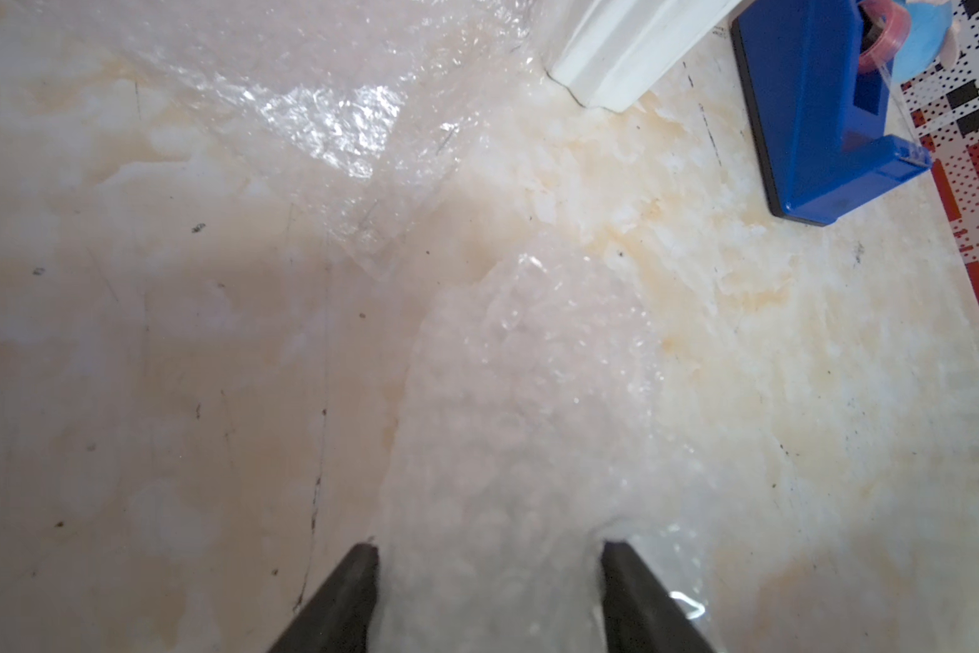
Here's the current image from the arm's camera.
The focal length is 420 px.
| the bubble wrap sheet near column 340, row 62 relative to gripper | 0.056 m left; 0.100 m up; 0.126 m forward. |
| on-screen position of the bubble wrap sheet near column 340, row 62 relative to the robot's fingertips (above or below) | Above. |
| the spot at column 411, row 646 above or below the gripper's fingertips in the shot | Below. |
